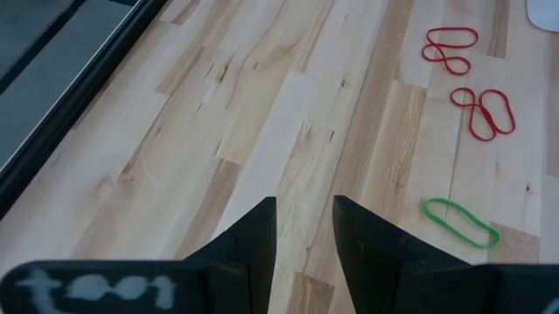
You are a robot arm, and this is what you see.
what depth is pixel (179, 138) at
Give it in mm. 341 mm, roughly.
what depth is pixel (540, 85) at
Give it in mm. 353 mm, roughly.
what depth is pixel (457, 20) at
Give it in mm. 402 mm, roughly.
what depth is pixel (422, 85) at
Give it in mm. 360 mm, roughly.
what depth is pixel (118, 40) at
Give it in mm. 388 mm, roughly.
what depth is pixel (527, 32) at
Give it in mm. 388 mm, roughly.
